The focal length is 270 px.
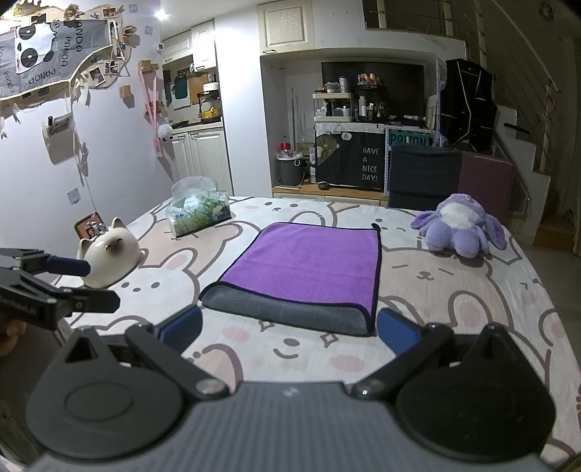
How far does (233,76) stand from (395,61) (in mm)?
1468

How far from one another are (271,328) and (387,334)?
0.315 meters

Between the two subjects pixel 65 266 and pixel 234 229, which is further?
pixel 234 229

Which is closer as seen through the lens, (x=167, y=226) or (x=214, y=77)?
(x=167, y=226)

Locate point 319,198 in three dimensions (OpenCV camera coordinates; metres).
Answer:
(0.255, -0.424, 2.376)

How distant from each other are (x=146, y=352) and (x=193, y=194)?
0.711 m

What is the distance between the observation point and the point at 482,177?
1.560 metres

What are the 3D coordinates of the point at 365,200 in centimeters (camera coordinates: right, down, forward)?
(64.0, -39.0, 222.2)

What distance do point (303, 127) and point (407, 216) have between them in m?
2.176

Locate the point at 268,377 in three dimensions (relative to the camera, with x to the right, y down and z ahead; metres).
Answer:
(-0.030, 0.176, 0.334)

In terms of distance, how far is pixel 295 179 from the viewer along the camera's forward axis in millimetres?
2483

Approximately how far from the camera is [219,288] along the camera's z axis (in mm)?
475

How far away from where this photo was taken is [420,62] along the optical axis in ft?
5.849

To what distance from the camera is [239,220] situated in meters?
0.761

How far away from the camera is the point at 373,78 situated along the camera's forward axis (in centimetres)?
181.3

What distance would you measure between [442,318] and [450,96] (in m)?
1.921

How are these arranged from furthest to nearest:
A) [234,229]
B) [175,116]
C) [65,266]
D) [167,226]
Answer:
[175,116], [167,226], [234,229], [65,266]

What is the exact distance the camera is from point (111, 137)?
942 millimetres

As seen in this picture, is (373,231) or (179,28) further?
(179,28)

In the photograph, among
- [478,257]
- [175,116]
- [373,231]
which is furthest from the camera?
[175,116]

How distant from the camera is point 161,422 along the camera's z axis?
0.041 metres

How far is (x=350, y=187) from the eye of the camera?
2338 millimetres

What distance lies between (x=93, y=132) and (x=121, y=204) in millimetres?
373
